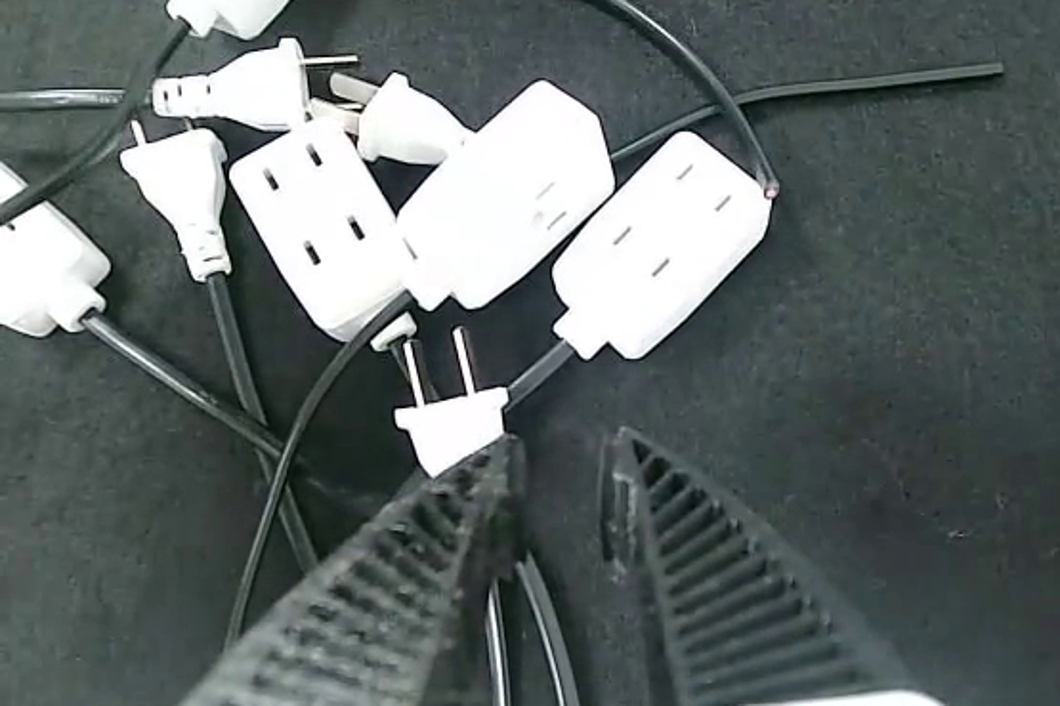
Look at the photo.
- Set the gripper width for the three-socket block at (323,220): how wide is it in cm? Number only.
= 3.0
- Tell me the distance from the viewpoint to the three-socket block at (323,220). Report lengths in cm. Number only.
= 20.7
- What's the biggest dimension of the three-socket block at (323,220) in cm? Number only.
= 5.1
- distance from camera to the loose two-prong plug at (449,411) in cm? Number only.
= 19.2
